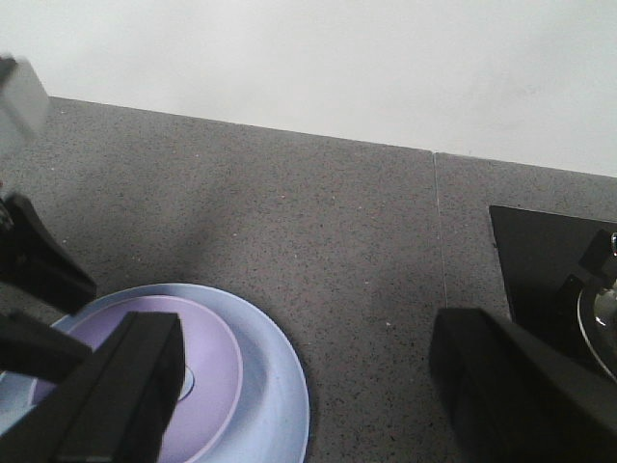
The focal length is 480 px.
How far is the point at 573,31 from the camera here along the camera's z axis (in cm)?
51.6

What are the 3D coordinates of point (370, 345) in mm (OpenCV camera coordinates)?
(54, 112, 408)

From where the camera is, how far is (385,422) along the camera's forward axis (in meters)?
0.360

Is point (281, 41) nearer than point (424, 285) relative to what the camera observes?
No

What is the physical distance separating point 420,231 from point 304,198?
0.135 m

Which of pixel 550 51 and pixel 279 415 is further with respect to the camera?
pixel 550 51

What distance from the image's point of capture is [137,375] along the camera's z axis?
8.5cm

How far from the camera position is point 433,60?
558 mm

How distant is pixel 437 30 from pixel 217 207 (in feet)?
1.032

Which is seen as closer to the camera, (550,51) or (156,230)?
(156,230)

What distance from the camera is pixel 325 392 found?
374 mm

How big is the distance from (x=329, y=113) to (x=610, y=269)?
0.360 meters

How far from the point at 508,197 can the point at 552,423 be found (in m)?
0.540

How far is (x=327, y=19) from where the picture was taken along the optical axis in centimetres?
54.8

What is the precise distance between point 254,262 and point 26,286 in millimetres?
235

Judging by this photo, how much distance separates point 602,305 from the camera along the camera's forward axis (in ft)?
1.457

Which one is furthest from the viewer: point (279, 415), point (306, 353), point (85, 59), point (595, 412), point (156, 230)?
point (85, 59)

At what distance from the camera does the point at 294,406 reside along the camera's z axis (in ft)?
1.115

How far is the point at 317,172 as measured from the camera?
585mm

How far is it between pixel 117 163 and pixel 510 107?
47.8 cm

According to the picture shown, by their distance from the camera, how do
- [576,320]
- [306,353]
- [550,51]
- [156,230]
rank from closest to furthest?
[306,353] → [576,320] → [156,230] → [550,51]

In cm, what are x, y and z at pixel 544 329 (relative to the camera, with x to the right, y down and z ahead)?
(21.2, 10.2, 42.9)

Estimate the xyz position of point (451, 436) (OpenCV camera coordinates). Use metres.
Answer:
(0.107, 0.165, 0.357)
